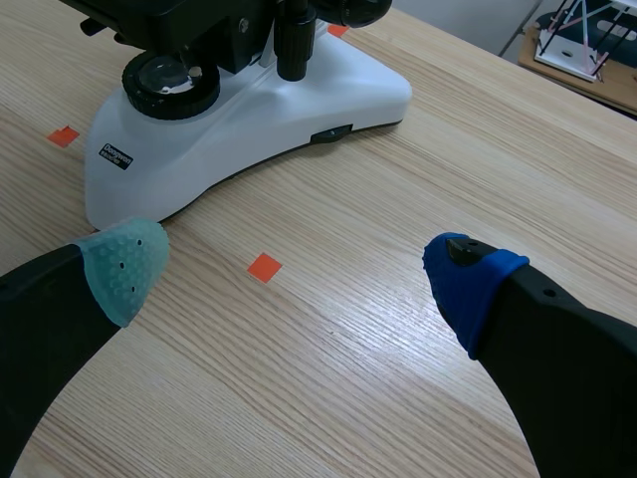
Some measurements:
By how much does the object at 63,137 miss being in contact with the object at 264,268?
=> About 20 cm.
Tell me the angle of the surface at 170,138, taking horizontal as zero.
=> About 30 deg.
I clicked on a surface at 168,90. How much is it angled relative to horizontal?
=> About 4 deg.
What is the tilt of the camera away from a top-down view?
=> About 30 deg.
